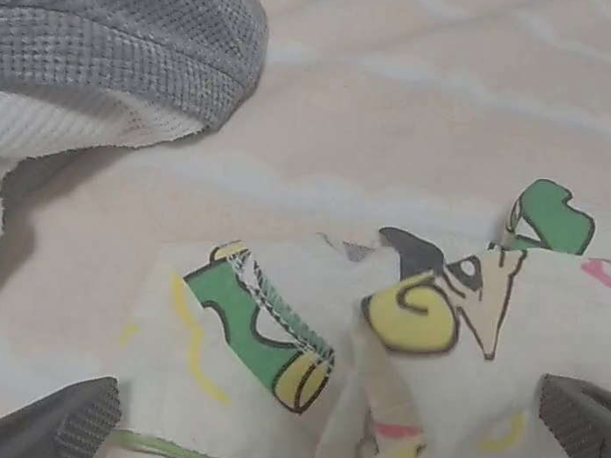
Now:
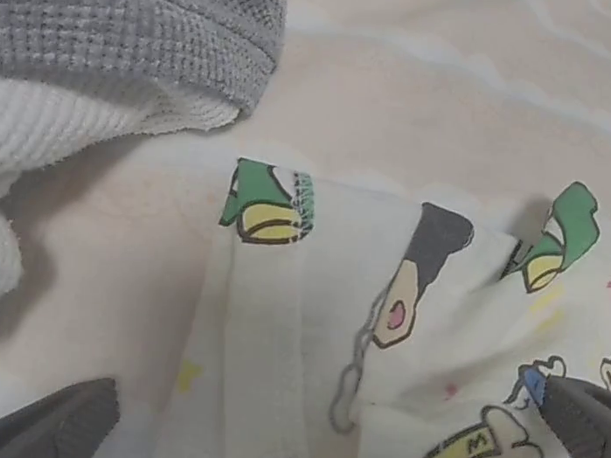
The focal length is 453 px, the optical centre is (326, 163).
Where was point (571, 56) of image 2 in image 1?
[575, 66]
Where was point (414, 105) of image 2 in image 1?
[384, 117]
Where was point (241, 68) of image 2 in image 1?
[198, 87]
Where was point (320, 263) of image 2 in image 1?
[268, 255]
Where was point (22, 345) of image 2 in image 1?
[3, 301]
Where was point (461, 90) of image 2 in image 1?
[439, 103]
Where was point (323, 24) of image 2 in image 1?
[301, 55]
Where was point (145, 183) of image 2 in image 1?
[120, 184]
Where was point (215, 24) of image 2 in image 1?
[174, 51]
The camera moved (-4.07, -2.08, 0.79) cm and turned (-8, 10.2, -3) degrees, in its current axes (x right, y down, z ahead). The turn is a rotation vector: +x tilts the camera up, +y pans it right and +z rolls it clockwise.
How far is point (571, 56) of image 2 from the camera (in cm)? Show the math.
In image 1: (575, 66)
Lens distortion: too large to triangulate
Estimated depth ≈ 24.7 cm
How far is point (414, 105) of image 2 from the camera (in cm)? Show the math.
In image 1: (384, 117)
Lens distortion: small
Corrected for the turn = (384, 117) rotated by (8, -10.2, 3) degrees = (307, 53)
Disparity in x = 307 - 414 = -107 px
Pixels from centre = 307 - 326 = -19 px
Depth = (focal length * move right - pixels from centre * move ahead) / disparity = (453 * (-4.07) - (-19) * 0.79) / (-107) = (-1843.71 - (-15.01)) / (-107) = -1828.7 / (-107) = 17.1 cm
